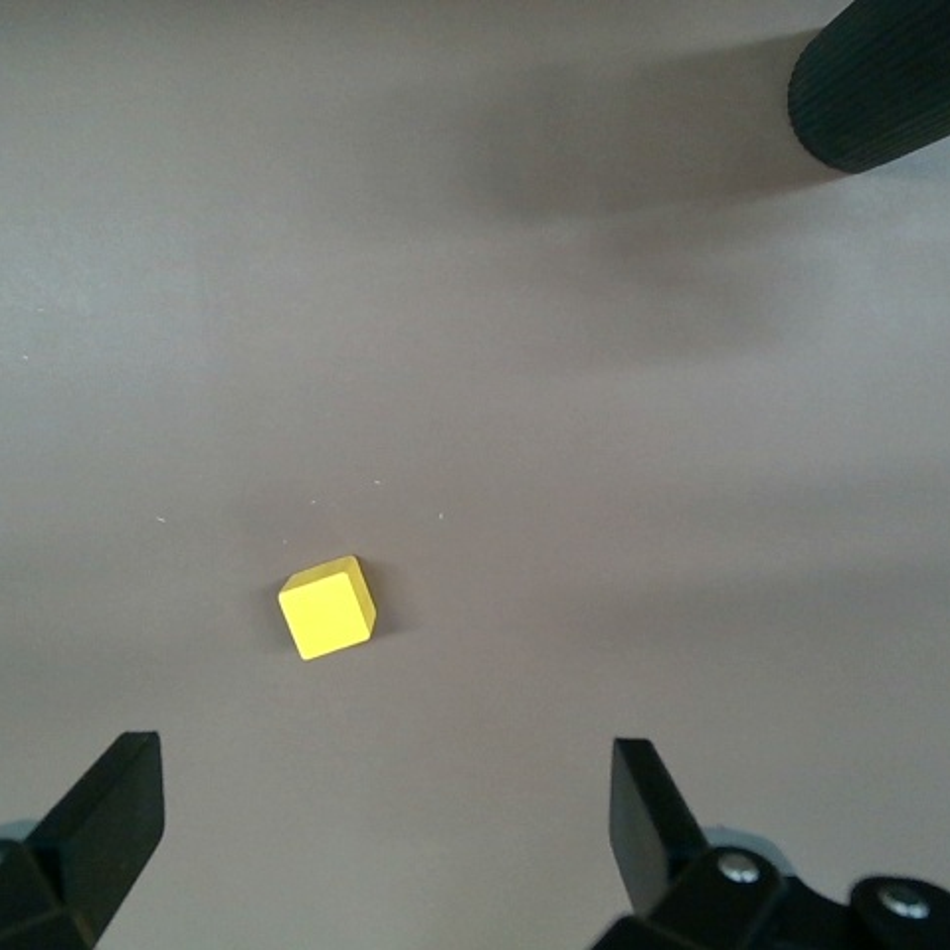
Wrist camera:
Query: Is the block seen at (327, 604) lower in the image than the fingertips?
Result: no
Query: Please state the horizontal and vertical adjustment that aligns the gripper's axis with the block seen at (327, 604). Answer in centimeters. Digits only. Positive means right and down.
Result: -6.1, 6.0
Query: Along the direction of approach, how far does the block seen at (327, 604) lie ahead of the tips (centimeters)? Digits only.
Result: 32.7
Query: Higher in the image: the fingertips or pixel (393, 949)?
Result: the fingertips
